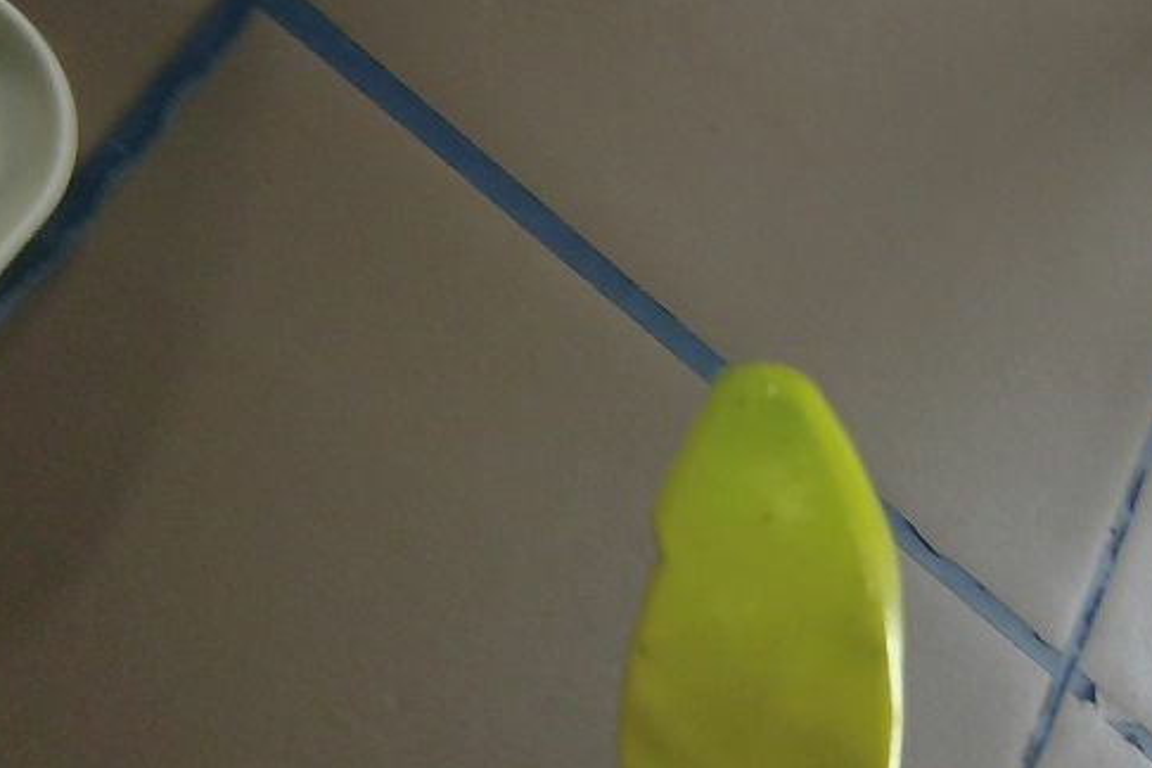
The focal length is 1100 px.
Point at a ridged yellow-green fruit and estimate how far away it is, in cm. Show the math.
Pixel: (762, 686)
Opposite edges: (645, 597), (899, 597)
Apparent size = 899 - 645 = 254 px
Physical size ≈ 2.7 cm
Depth = focal length · physical size / apparent size = 1100 · 2.7 / 254 = 11.7 cm
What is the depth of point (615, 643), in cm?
34.6
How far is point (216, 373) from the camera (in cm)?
28.4
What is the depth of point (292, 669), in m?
0.29
